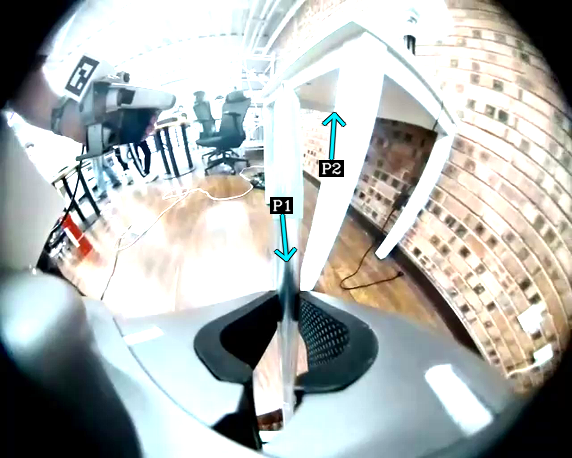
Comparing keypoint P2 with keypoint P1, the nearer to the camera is keypoint P1.
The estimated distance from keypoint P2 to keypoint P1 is 243 mm.
